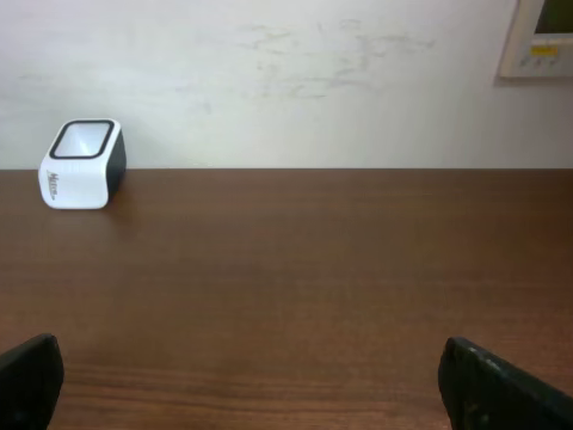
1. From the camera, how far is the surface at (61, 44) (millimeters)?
~527 mm
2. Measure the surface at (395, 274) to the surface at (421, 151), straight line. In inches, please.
~11.8 in
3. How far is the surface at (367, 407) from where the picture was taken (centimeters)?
~27.8 cm
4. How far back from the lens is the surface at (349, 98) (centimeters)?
~59.4 cm
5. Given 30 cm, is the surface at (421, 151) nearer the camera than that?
no
